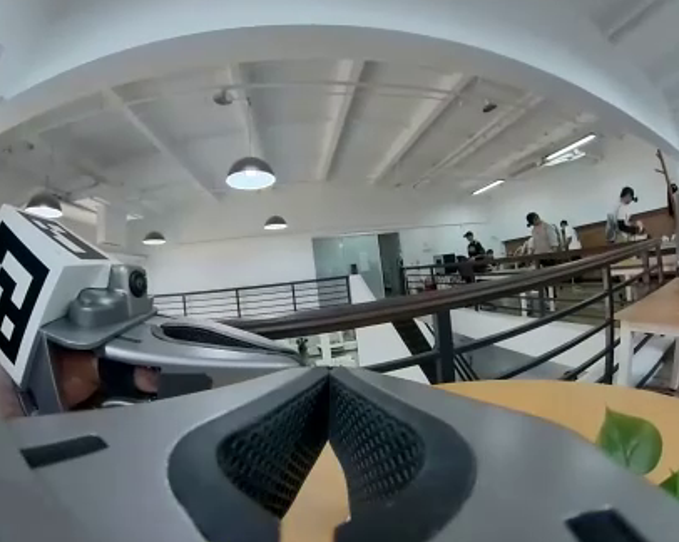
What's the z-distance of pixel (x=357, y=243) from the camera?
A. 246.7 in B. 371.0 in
A.

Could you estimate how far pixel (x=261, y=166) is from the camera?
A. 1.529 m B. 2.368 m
B.

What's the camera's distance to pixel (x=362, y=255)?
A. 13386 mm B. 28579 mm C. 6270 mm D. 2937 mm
C.

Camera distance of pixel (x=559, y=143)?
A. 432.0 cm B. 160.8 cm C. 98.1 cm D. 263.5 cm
A.

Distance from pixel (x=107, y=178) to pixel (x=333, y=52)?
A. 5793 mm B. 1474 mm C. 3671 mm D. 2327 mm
A.

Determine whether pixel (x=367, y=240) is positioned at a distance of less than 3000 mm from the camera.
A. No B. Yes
A.

